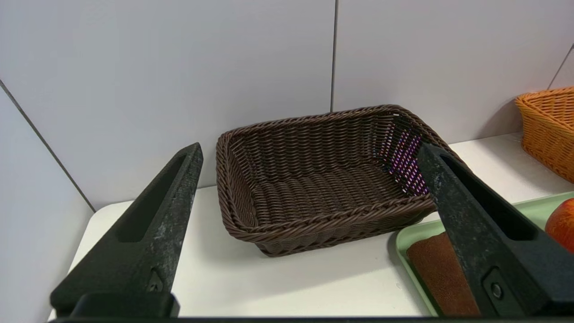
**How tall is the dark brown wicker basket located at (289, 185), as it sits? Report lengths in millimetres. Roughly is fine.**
107 mm.

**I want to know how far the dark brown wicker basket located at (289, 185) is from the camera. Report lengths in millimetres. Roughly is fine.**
468 mm.

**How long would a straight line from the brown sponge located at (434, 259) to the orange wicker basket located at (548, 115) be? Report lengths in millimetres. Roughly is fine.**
338 mm.

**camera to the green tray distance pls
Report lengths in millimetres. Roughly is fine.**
408 mm.

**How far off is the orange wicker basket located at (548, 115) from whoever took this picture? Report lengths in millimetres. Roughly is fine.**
453 mm.

